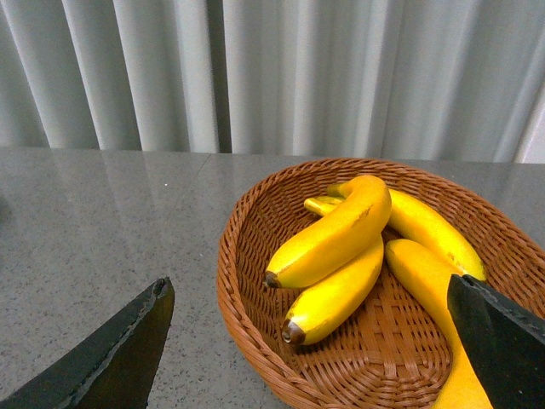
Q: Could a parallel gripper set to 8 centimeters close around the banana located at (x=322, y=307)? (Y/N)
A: Y
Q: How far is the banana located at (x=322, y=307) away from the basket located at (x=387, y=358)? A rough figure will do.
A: It's about 6 centimeters.
